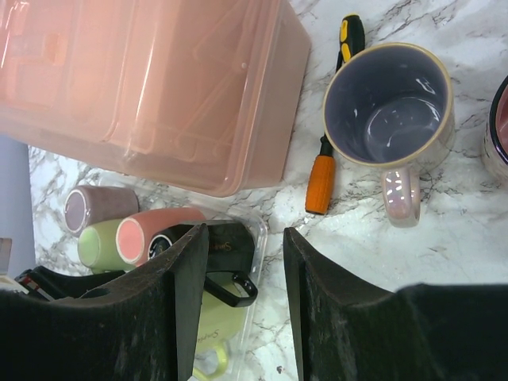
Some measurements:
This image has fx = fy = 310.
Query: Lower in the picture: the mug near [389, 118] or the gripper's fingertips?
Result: The gripper's fingertips.
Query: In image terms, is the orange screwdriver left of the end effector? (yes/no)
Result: No.
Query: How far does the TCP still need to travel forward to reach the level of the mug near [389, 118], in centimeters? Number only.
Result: 17.4
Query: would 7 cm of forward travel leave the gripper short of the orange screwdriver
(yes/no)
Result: Yes.
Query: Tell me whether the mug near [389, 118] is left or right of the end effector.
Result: right
